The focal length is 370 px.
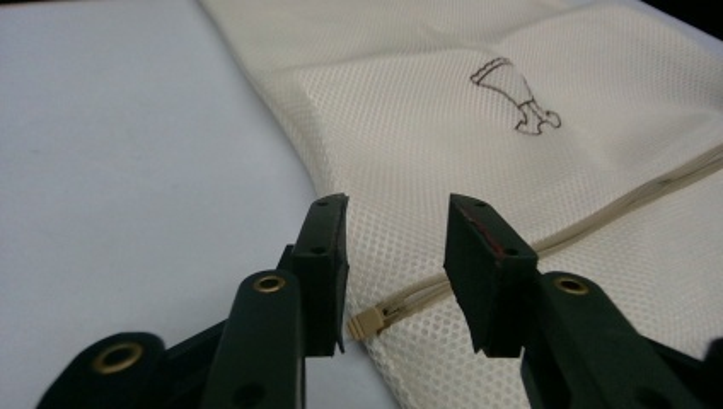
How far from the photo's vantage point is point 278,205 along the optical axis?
210 mm

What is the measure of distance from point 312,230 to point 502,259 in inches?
1.65

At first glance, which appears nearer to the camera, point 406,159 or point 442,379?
point 442,379

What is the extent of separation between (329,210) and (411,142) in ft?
0.553

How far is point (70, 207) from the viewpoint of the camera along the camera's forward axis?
0.190 m

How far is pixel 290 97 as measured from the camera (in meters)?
0.257

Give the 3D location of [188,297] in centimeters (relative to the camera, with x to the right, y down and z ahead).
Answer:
(-8.0, 4.3, 17.0)

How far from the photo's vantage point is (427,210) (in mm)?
218

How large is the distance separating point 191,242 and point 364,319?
96 millimetres

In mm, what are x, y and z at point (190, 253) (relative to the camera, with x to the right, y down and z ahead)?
(-85, 24, 184)

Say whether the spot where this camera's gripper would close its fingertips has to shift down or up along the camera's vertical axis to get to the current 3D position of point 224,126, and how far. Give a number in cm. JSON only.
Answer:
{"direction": "up", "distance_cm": 5.9}

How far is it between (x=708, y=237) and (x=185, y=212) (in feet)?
1.060

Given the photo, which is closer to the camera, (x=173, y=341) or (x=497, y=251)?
(x=497, y=251)

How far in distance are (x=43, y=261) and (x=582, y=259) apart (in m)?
0.278

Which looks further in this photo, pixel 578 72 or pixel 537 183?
pixel 578 72

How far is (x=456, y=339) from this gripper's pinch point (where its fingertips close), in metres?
0.080

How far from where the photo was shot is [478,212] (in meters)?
0.095

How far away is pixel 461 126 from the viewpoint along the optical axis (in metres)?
0.276

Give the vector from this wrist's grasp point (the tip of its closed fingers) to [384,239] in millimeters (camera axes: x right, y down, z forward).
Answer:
(3, 11, 82)

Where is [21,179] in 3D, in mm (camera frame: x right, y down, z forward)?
(-182, -13, 196)

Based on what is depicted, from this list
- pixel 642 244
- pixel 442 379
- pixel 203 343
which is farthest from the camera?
pixel 642 244

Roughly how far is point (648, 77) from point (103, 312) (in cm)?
45.7

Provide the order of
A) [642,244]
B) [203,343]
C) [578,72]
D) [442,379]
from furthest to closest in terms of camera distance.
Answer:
[578,72] → [642,244] → [442,379] → [203,343]

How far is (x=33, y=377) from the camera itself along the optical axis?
0.142m

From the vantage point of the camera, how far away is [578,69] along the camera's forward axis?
13.83 inches

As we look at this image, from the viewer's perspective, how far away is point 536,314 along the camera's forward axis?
7.0cm

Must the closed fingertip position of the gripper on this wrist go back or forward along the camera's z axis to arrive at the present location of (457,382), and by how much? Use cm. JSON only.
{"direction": "forward", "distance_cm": 3.8}
